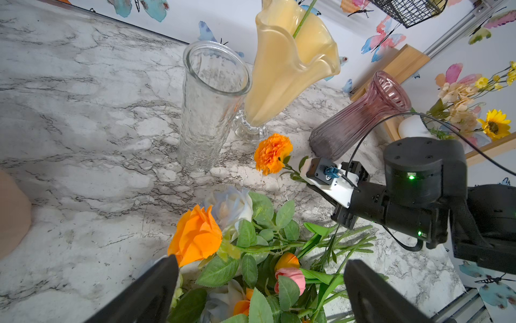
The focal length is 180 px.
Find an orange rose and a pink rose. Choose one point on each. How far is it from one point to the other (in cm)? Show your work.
Orange rose: pixel (196, 242), depth ≈ 20.3 cm
Pink rose: pixel (298, 275), depth ≈ 23.7 cm
Offset across the image ≈ 13.3 cm
Depth offset = 23.7 - 20.3 = 3.4 cm
Distance = √(offset across the image² + depth offset²) = √(13.3² + 3.4²) = 13.7 cm
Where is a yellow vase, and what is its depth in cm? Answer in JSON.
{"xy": [293, 62], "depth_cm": 23.2}
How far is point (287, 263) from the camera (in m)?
0.269
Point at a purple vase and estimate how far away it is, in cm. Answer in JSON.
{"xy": [334, 137], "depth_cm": 43.1}
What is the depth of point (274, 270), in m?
0.261
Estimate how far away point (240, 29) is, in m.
0.489
